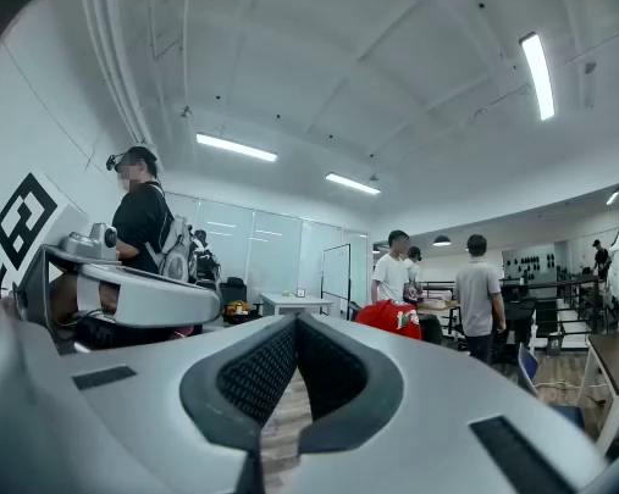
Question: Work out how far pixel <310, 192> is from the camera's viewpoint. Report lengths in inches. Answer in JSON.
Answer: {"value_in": 176.6}

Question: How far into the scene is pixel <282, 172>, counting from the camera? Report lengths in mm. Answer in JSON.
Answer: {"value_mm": 4157}

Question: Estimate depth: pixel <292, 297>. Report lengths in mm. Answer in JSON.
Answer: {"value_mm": 3682}

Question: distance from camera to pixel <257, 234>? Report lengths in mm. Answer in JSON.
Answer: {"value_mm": 3778}

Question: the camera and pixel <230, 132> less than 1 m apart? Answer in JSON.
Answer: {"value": false}

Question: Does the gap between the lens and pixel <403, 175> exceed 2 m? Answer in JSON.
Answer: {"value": true}

